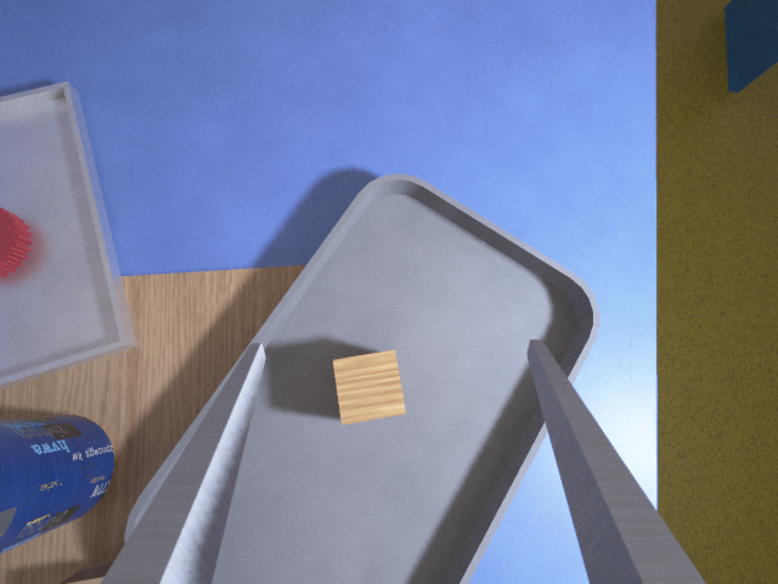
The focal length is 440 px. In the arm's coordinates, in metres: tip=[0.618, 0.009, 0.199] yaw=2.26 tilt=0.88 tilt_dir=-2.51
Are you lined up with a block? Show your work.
Block: pixel (368, 387)
Where the gripper would land if it went straight down: (376, 370)
Offset right in the picture ~ -0.005 m
Offset up in the picture ~ -0.010 m
Picture right, in the arm's axes = (cos(yaw), sin(yaw)) = (cos(2.26), sin(2.26)) = (-0.636, 0.772)
Picture up, in the arm's axes = (-sin(yaw), cos(yaw)) = (-0.772, -0.636)
Move = offset right * picture right + offset up * picture up = -0.005 * (-0.636, 0.772) + (-0.010) * (-0.772, -0.636) = (0.011, 0.003) m
Goal = tip + move = (0.618, 0.009) + (0.011, 0.003) = (0.629, 0.012) m
Distance to move = sqrt(0.011**2 + 0.003**2) = 0.011 m
Lined up (within 0.02 m)? 0.011 < 0.02, so yes
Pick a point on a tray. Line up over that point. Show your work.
Tray: pixel (455, 386)
Where the gripper would land if it went straight down: (376, 370)
Offset right in the picture ~ 0.056 m
Offset up in the picture ~ -0.010 m
Picture right, in the arm's axes = (cos(yaw), sin(yaw)) = (cos(2.26), sin(2.26)) = (-0.636, 0.772)
Picture up, in the arm's axes = (-sin(yaw), cos(yaw)) = (-0.772, -0.636)
Move = offset right * picture right + offset up * picture up = 0.056 * (-0.636, 0.772) + (-0.010) * (-0.772, -0.636) = (-0.028, 0.050) m
Goal = tip + move = (0.618, 0.009) + (-0.028, 0.050) = (0.590, 0.059) m
Distance to move = sqrt((-0.028)**2 + 0.050**2) = 0.057 m
Lined up before moving (within 0.02 m)? 0.057 >= 0.02, so no
